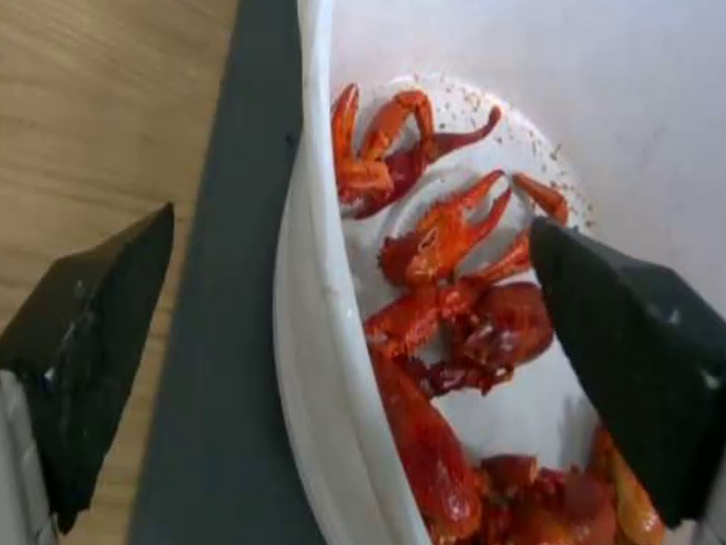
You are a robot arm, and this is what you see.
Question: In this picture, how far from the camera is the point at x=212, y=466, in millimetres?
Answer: 167

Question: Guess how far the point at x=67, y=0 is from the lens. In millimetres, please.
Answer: 182

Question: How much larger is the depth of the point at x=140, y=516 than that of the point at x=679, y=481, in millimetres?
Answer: 63

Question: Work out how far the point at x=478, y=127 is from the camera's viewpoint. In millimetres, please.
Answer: 223

